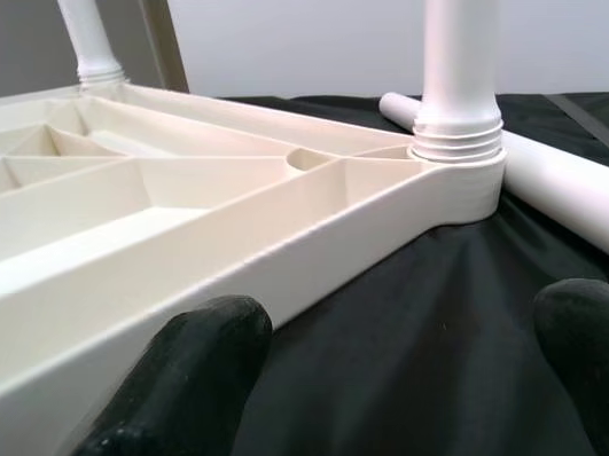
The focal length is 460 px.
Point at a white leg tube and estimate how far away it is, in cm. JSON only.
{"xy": [100, 68], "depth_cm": 46.1}
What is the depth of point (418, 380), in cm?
16.4
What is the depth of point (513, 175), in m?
0.28
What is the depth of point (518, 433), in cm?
14.4
